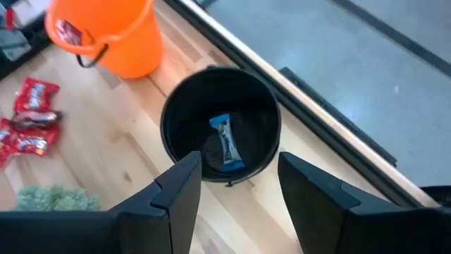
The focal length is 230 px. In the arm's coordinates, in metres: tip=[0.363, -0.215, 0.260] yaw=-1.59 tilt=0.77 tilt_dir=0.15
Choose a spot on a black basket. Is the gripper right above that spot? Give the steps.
Black basket: at (176, 120)
Spot straight below the gripper: (259, 203)
Offset right in the picture: about -0.104 m
Offset up in the picture: about 0.101 m
Picture right, in the arm's axes = (cos(yaw), sin(yaw)) = (cos(-1.59), sin(-1.59)) = (-0.019, -1.000)
Picture up, in the arm's axes = (-sin(yaw), cos(yaw)) = (1.000, -0.019)
Move = offset right * picture right + offset up * picture up = -0.104 * (-0.019, -1.000) + 0.101 * (1.000, -0.019) = (0.103, 0.102) m
Goal = tip + move = (0.363, -0.215) + (0.103, 0.102) = (0.466, -0.113) m
Distance to move = sqrt(0.103^2 + 0.102^2) = 0.145 m
Lined up (within 0.02 m)? 0.145 >= 0.02, so no
